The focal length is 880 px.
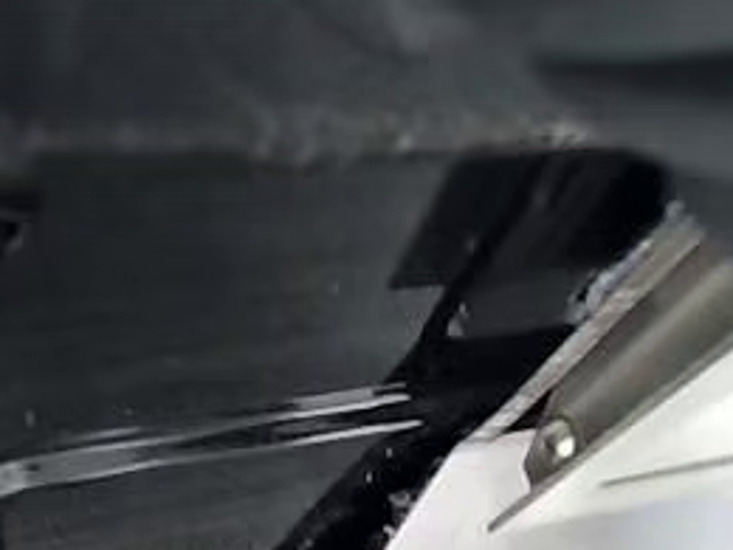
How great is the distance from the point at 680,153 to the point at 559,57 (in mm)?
11

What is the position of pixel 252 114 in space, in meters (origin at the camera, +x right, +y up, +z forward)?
(-0.012, 0.015, 0.091)

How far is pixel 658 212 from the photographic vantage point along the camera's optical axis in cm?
14.2

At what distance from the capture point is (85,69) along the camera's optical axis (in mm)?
83

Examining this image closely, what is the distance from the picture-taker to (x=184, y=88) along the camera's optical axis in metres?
0.087

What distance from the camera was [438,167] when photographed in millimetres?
122

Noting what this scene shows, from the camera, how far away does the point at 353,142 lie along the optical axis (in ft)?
0.305

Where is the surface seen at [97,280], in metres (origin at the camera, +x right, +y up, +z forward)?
(-0.037, -0.001, 0.118)

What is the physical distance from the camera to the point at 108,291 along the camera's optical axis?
0.397ft

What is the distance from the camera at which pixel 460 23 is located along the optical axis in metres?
0.077

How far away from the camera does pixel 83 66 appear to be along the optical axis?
83 mm

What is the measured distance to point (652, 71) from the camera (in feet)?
0.219

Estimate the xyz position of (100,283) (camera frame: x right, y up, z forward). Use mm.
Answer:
(-36, -1, 119)
